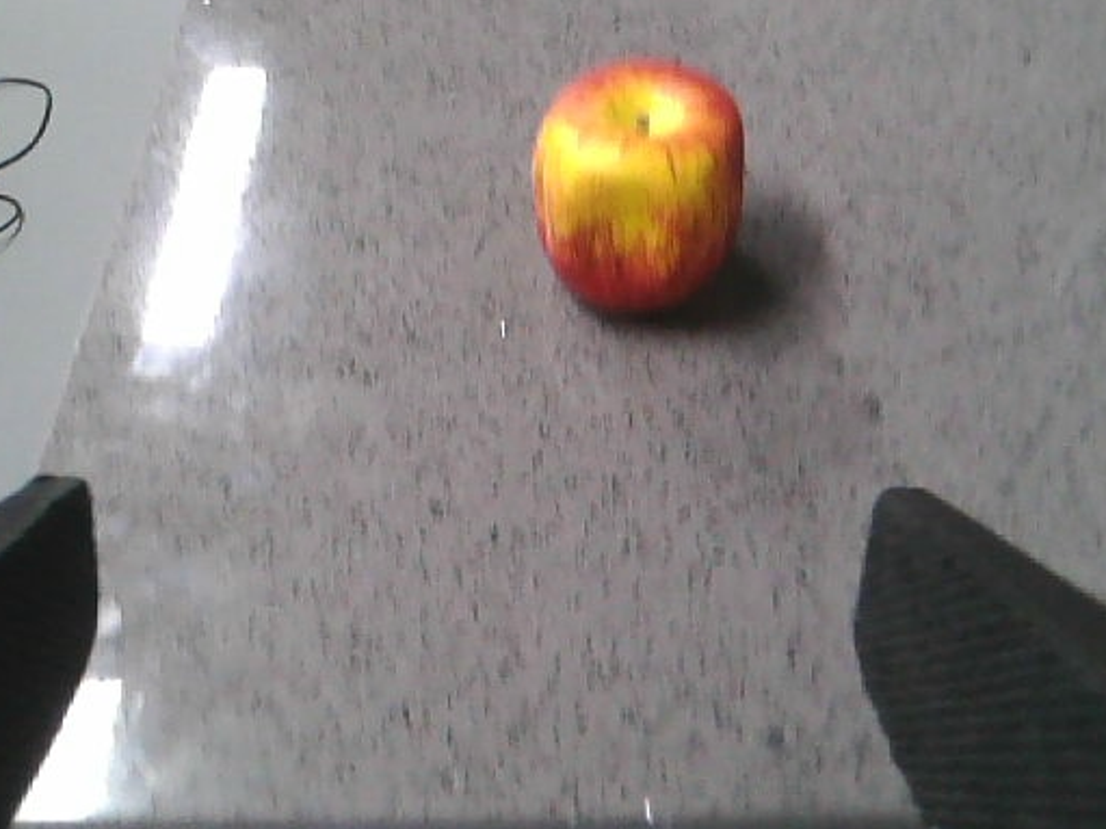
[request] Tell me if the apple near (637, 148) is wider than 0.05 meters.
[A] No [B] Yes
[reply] B
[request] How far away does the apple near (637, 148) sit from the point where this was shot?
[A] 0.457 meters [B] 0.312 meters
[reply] B
